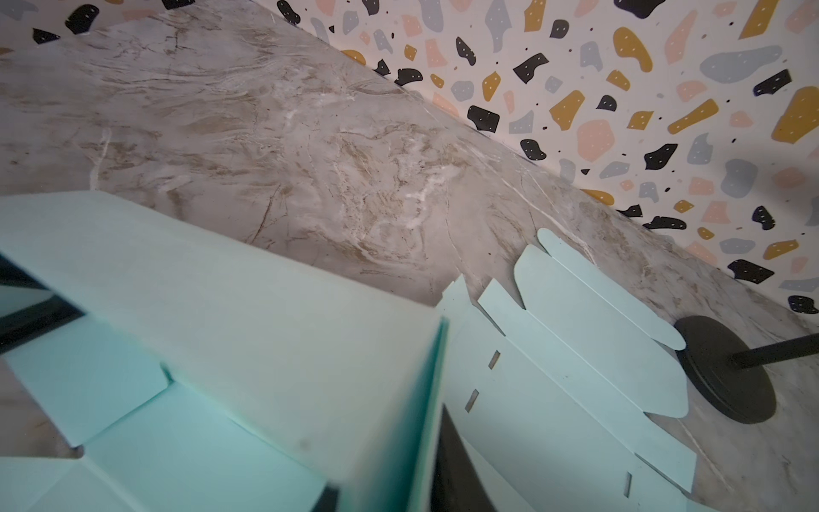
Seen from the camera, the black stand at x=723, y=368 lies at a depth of 32 centimeters.
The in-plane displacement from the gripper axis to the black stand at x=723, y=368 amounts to 37 centimeters to the right and 17 centimeters down.
